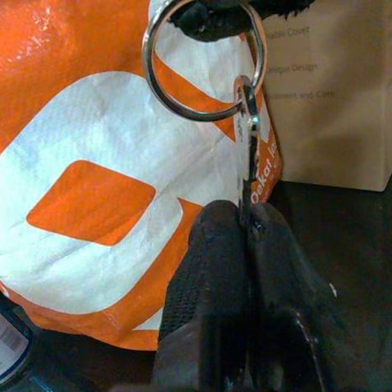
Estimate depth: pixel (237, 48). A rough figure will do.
The depth of pixel (237, 48) is 29 cm.
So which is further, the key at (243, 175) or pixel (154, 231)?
In terms of distance to the camera, between the key at (243, 175) and pixel (154, 231) the larger belongs to pixel (154, 231).
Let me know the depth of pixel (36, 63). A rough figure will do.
The camera is separated from pixel (36, 63) by 19 cm.
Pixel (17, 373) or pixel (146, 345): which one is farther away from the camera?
Comparing pixel (17, 373) with pixel (146, 345), the object at greater depth is pixel (17, 373).
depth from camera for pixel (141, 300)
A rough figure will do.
The camera sees pixel (141, 300) at a depth of 26 cm.
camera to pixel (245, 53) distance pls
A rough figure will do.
The estimated depth of pixel (245, 53) from the camera is 30 cm.
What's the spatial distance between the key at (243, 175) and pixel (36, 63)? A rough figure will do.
A straight line from the key at (243, 175) to pixel (36, 63) would be 16 cm long.
